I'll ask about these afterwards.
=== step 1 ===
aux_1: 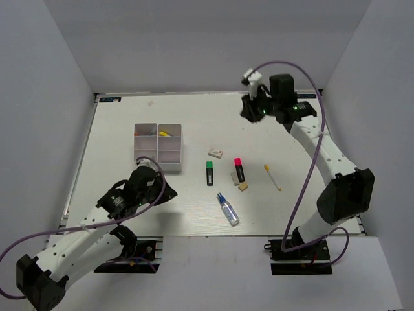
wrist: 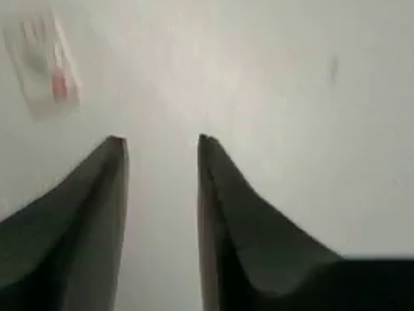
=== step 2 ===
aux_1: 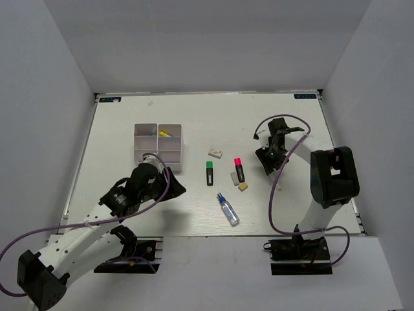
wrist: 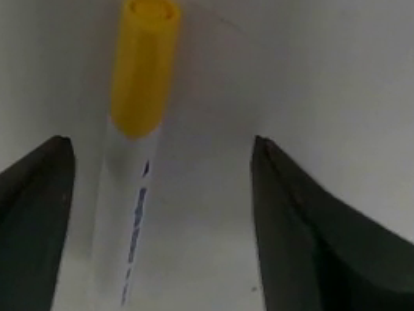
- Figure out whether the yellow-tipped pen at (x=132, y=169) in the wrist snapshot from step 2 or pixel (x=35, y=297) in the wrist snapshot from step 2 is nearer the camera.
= pixel (x=35, y=297) in the wrist snapshot from step 2
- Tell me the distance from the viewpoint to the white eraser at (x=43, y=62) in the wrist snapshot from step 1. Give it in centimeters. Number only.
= 39.6
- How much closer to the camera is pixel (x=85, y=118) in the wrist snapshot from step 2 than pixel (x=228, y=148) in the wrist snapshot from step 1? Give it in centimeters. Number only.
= 25.6
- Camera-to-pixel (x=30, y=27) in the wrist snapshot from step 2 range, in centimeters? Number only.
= 13.0
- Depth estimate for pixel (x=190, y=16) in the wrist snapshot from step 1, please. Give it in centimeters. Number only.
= 40.7
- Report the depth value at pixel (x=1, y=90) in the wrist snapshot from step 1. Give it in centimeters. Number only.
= 39.6
